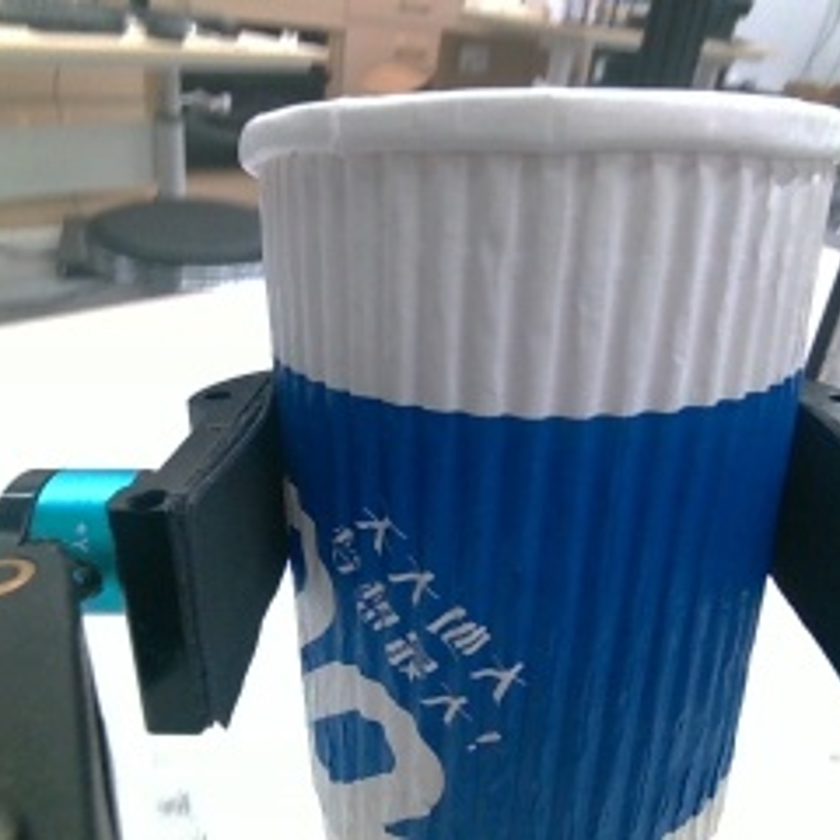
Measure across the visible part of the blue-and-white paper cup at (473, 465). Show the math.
True size ≈ 5.5 cm
Edge pixels: (288, 465), (785, 465)
Apparent size = 785 - 288 = 497 px
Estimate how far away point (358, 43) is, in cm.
261.3
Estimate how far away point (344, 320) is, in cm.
7.3
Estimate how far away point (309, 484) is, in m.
0.08
